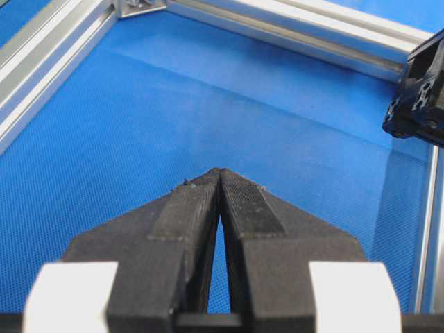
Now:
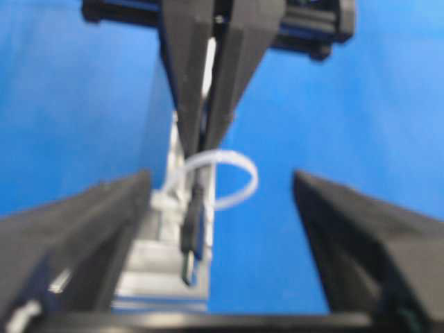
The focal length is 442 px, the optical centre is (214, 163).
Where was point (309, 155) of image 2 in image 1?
out of view
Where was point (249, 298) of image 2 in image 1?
out of view
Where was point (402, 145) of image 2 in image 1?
out of view
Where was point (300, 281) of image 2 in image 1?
out of view
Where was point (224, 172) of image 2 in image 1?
out of view
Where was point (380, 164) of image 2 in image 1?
out of view
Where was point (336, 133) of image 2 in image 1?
out of view
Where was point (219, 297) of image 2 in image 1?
out of view
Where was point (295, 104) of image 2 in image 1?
out of view
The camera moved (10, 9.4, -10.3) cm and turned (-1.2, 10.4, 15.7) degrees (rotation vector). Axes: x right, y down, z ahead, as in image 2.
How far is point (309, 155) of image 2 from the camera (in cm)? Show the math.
In image 1: out of view, so can't triangulate
Estimated depth ≈ 31.9 cm
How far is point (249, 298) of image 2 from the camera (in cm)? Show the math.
In image 1: out of view, so can't triangulate
Estimated depth ≈ 25.4 cm
